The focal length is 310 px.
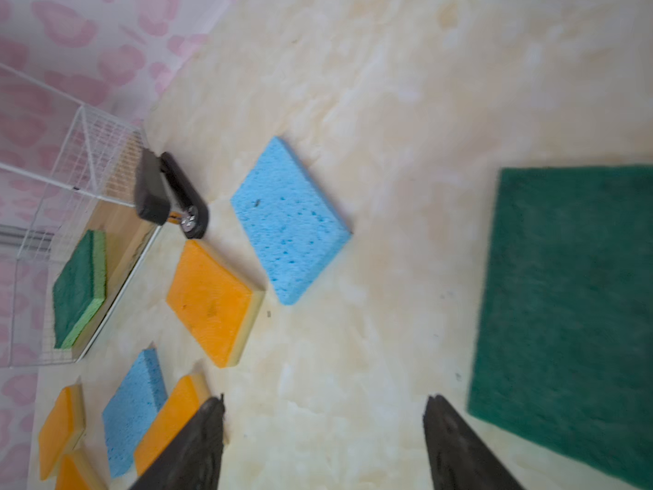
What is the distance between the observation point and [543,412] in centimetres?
14.0

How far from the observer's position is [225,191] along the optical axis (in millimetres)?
330

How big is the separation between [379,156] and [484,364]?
5.50 inches

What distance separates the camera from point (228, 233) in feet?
1.04

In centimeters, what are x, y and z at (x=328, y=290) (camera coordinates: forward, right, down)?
(23.3, 0.1, 3.2)

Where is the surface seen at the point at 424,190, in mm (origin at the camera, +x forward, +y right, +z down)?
(200, 63, -33)

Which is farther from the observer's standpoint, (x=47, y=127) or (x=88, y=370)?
(x=47, y=127)

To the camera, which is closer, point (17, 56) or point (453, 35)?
point (453, 35)

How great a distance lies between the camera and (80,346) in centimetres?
47.1

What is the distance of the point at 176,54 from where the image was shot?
461 mm

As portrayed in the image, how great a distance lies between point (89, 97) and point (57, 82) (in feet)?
0.13

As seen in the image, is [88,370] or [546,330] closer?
[546,330]

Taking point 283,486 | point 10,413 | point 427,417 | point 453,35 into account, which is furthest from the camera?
point 10,413

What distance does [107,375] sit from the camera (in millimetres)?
426

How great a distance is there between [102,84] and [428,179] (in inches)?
21.11

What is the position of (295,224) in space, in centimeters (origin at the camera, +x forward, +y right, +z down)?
(24.4, -2.4, -1.6)

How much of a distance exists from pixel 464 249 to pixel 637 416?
0.305 ft

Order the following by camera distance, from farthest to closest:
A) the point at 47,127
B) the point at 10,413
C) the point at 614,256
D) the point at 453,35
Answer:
the point at 10,413 → the point at 47,127 → the point at 453,35 → the point at 614,256

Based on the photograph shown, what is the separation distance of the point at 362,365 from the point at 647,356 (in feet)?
0.45

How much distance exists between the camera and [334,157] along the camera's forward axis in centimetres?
24.9

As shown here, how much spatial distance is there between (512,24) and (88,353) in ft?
2.06

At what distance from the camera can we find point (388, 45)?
0.23 metres

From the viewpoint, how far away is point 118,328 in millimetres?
428
